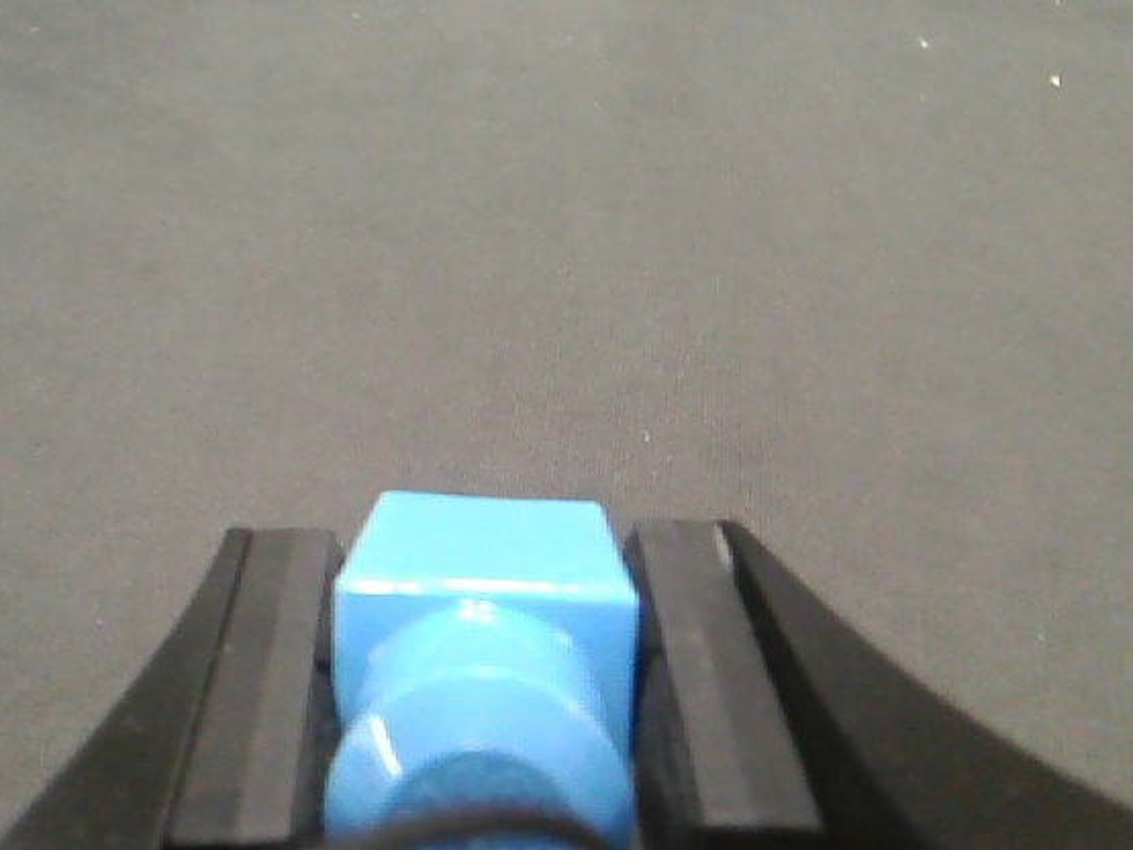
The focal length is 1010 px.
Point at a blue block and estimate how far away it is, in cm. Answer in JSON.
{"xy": [486, 614], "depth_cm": 9.8}
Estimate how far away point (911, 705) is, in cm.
8.0
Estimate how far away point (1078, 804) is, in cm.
6.6
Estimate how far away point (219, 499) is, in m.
0.502
